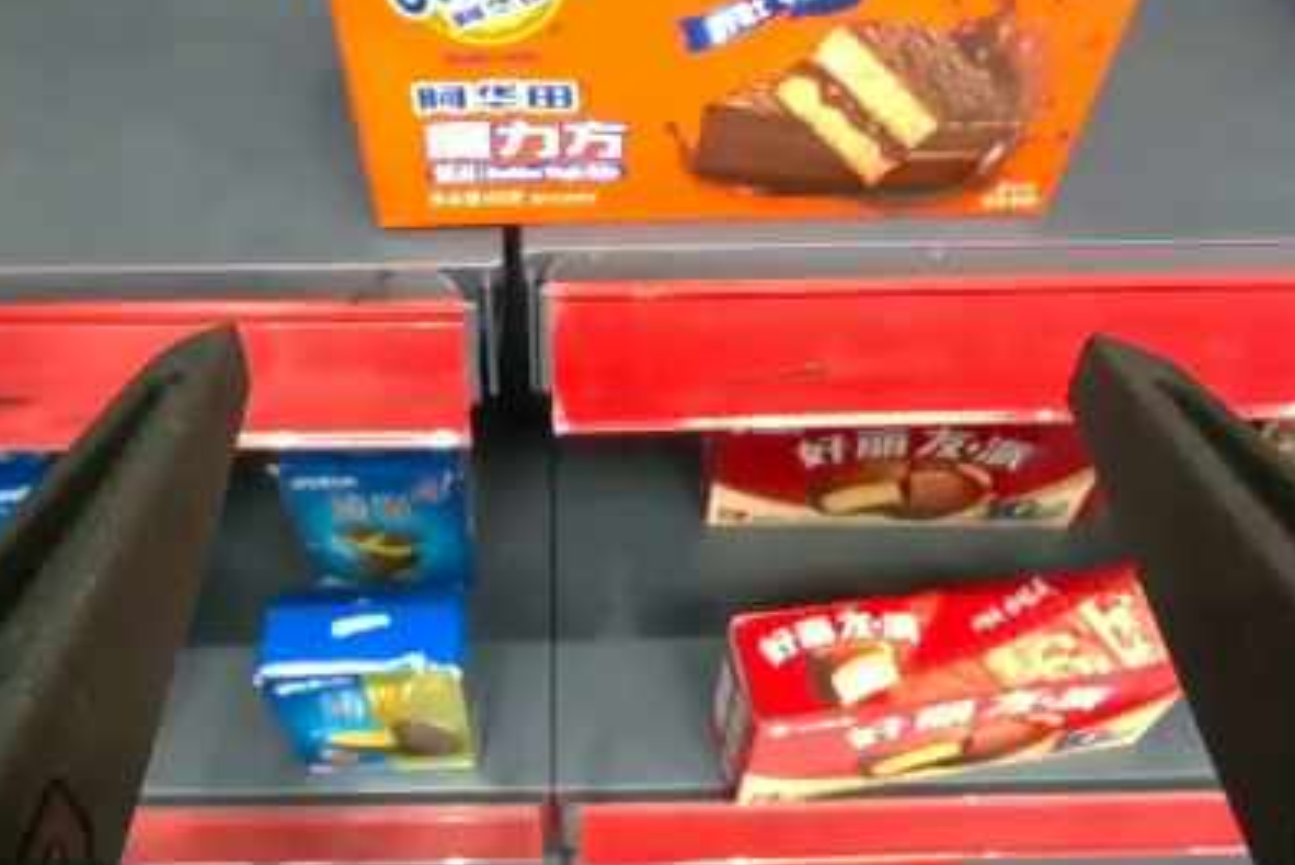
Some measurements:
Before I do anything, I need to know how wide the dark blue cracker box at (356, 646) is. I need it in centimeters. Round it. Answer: 10 cm
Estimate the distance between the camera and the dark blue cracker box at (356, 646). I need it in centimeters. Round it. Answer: 53 cm
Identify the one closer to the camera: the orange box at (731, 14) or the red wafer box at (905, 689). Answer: the orange box
